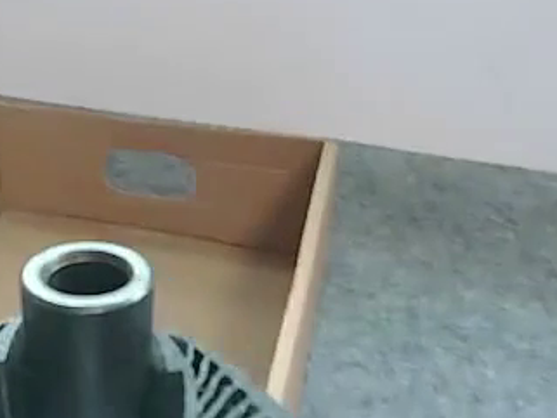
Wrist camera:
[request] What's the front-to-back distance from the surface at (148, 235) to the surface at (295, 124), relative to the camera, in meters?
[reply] Around 0.084m deeper.
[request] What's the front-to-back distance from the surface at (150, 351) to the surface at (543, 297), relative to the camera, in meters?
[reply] Around 0.263m deeper.
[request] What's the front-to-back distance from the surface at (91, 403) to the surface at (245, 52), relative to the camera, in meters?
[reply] Around 0.350m deeper.
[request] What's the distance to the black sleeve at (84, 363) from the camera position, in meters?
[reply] Around 0.106m.
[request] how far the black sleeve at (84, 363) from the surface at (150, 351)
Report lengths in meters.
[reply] It comes to 0.011m.
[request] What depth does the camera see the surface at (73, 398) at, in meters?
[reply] The camera is 0.108m from the surface at (73, 398).
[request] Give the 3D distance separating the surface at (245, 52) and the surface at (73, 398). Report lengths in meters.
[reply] It's about 0.370m.
